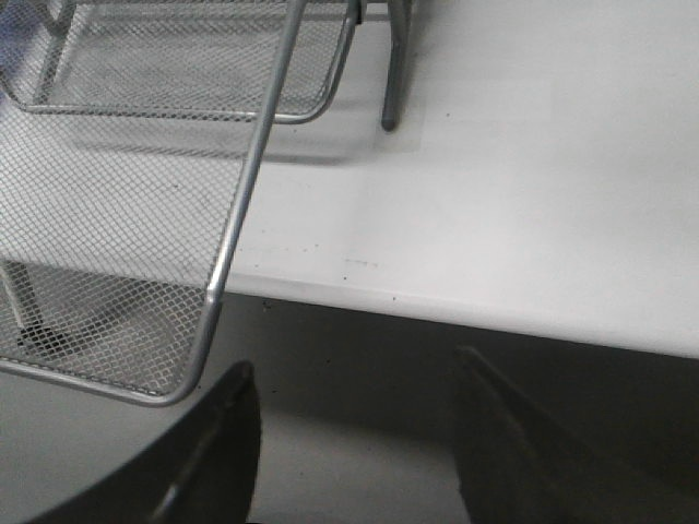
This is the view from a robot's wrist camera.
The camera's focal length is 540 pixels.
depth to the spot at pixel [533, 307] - 284mm
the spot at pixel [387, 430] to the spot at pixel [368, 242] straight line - 762mm
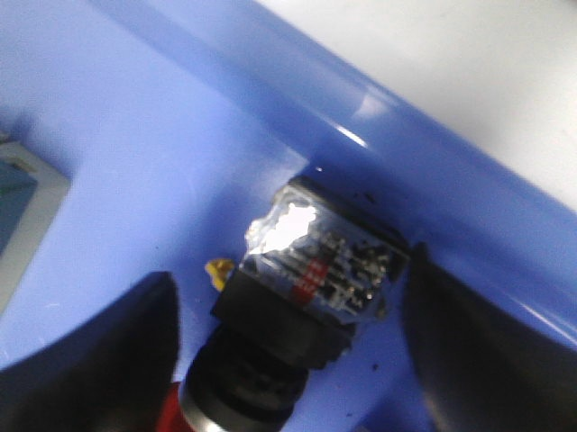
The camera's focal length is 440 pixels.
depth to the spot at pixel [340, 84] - 103mm
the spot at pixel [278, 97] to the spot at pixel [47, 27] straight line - 84mm
